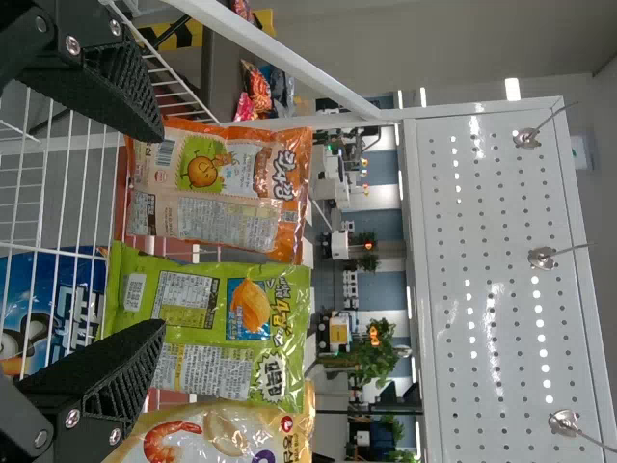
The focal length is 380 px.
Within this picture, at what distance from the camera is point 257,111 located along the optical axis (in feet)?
5.064

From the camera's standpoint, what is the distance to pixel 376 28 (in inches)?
76.07

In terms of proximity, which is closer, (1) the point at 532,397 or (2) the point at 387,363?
(1) the point at 532,397

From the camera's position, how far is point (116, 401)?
118 millimetres

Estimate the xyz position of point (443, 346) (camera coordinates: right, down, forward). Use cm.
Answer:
(14.8, 13.3, 42.8)

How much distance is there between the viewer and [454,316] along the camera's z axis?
431mm

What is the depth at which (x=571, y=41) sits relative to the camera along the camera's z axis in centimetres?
201.7

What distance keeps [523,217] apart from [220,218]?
1.154 feet

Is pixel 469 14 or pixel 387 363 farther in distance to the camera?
pixel 387 363

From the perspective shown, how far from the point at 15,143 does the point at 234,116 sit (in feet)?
2.911

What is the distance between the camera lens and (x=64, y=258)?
437 mm

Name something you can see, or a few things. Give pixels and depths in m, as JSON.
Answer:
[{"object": "orange bag", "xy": [217, 188], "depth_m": 0.428}]

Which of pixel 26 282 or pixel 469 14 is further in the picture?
pixel 469 14

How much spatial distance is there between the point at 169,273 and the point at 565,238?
449 millimetres

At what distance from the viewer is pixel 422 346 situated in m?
0.431

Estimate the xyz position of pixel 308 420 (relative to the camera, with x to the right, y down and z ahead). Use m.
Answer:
(-0.004, 0.220, 0.435)

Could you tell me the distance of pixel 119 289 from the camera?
0.423m

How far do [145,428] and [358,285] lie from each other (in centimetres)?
796.4
